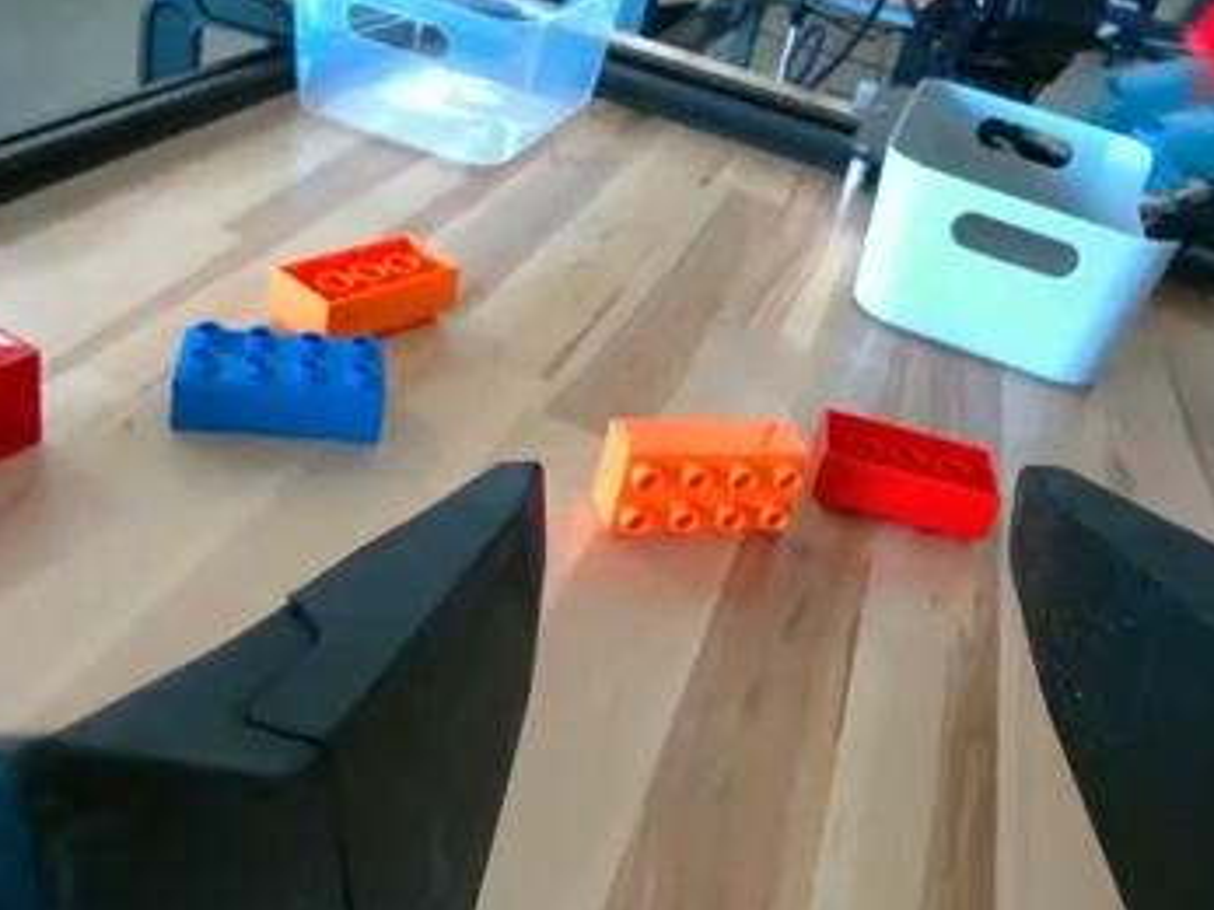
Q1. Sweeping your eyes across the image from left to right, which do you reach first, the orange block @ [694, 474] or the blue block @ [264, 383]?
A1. the blue block

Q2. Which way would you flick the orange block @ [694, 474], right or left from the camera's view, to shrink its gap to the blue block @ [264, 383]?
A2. left

